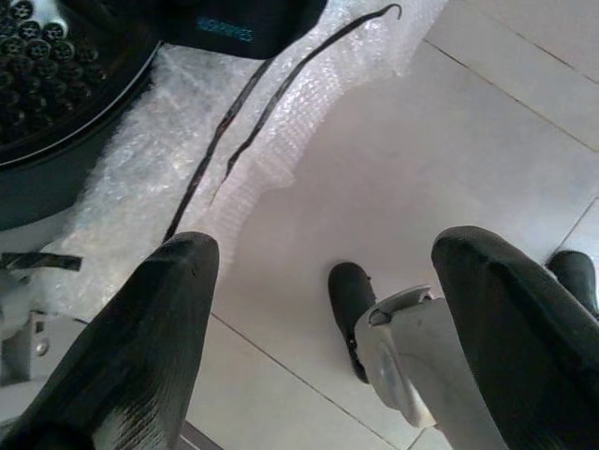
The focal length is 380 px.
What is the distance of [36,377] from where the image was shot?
241 millimetres

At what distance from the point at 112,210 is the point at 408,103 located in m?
0.485

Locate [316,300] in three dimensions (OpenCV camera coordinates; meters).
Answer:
(0.021, 0.123, 0.619)

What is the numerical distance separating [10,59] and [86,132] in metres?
0.294

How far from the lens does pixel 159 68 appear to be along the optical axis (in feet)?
0.918

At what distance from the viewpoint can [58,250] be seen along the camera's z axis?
0.255 m

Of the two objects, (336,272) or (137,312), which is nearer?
(137,312)

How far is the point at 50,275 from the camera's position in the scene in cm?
25.4

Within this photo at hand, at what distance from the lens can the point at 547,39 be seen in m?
0.576

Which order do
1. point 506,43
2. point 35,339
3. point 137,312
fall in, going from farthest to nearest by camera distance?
point 506,43 → point 35,339 → point 137,312

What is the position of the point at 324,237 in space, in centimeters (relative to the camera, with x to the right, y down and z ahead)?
(3.3, 2.1, 61.5)

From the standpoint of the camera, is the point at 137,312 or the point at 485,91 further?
the point at 485,91

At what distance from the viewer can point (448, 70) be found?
60.0 cm

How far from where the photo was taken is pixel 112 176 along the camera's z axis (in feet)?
0.883

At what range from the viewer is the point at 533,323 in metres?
0.063

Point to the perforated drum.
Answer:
[37, 66]

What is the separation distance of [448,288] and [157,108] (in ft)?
0.841

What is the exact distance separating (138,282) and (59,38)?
508 mm
